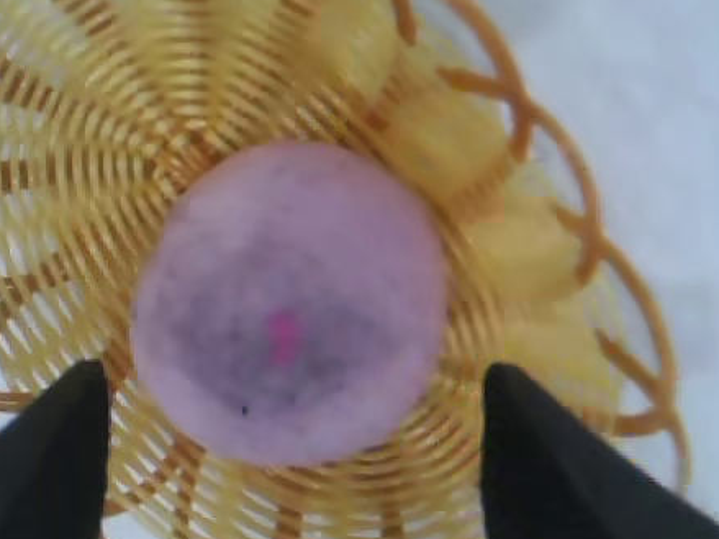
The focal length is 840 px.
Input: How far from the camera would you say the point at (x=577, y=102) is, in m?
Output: approximately 0.175 meters
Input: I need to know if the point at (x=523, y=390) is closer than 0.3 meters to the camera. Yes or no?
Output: yes
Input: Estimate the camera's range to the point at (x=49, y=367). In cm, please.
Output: approximately 17.4 centimeters
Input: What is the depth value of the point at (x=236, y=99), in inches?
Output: approximately 6.7 inches
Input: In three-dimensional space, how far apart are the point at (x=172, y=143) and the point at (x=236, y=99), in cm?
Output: approximately 1.7 centimeters
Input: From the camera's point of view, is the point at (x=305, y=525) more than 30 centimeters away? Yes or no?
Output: no
